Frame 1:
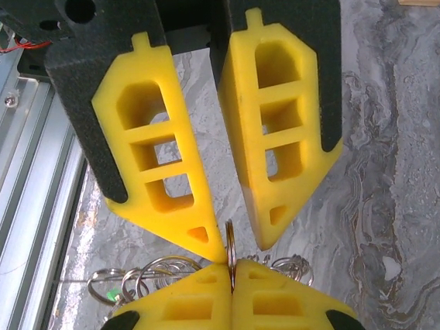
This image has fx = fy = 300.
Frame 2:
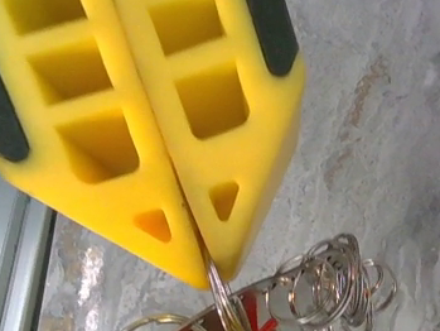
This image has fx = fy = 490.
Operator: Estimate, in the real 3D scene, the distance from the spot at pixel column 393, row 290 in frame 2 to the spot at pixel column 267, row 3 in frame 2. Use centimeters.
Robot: I get 23.0 centimeters.
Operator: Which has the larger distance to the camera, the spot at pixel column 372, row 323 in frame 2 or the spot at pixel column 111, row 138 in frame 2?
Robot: The spot at pixel column 372, row 323 in frame 2 is further.
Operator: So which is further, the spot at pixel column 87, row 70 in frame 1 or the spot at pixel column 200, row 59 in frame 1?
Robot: The farther one is the spot at pixel column 200, row 59 in frame 1.
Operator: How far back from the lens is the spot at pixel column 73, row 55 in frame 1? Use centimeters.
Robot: I'd estimate 6.6 centimeters.
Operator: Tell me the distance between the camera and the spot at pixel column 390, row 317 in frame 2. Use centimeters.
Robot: Looks like 26.1 centimeters.
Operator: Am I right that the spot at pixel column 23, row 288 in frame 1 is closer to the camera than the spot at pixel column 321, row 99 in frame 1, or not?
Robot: No
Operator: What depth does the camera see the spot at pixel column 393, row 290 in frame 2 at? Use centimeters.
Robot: I'd say 26.7 centimeters.
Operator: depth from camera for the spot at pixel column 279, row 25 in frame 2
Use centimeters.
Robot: About 8.0 centimeters from the camera.
